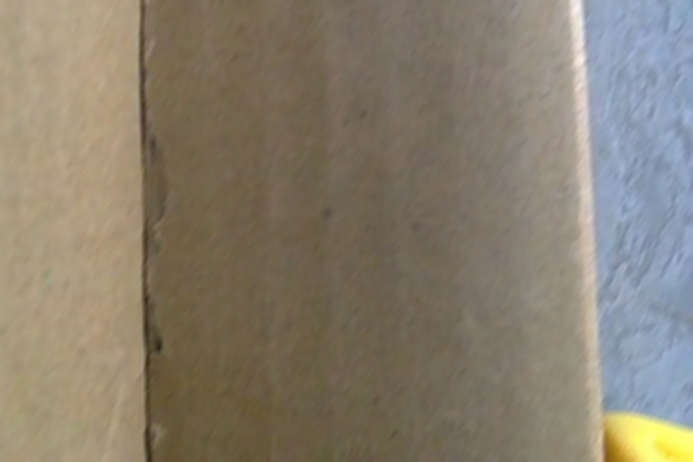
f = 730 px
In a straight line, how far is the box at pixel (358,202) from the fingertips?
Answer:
I'd put it at 3.8 centimetres.
